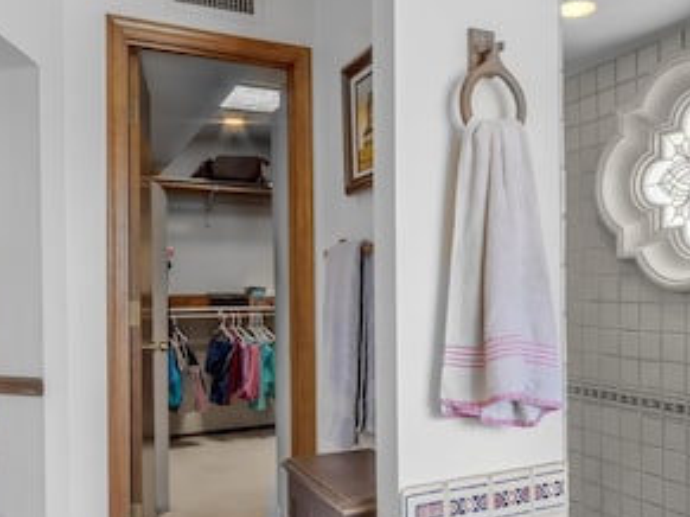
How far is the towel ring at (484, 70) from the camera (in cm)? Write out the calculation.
Opposite edges: (470, 28), (469, 121)
True size ≈ 19.4 cm
Size in the image = √((470 − 469)² + (121 − 28)²) = 93 px
Focal length ≈ 690 px
Distance = focal length × true size / size in the image = 690 × 19.4 / 93 = 143.9 cm
